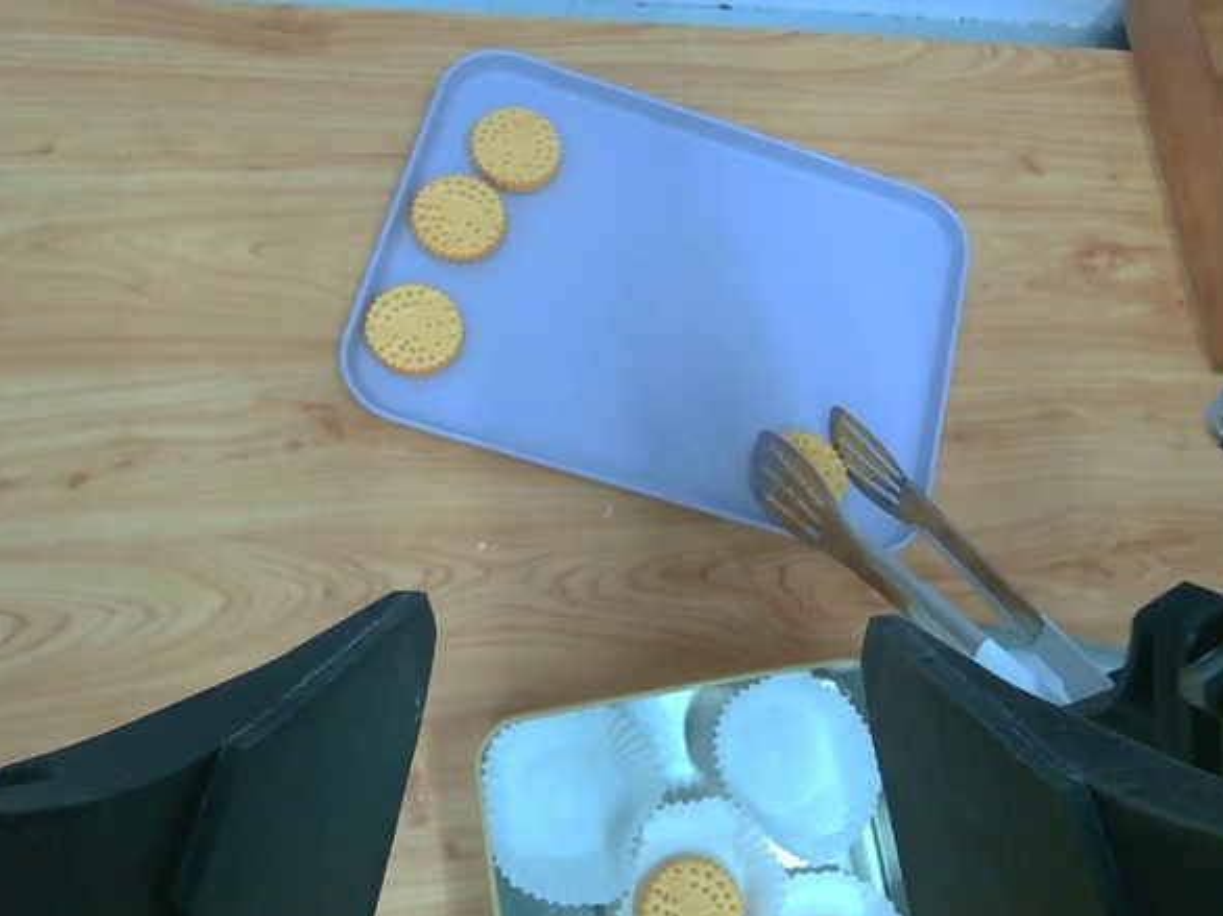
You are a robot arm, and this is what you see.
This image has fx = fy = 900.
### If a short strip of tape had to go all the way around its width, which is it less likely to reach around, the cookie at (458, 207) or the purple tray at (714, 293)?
the purple tray

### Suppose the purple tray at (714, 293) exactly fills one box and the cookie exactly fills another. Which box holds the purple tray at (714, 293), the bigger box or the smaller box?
the bigger box

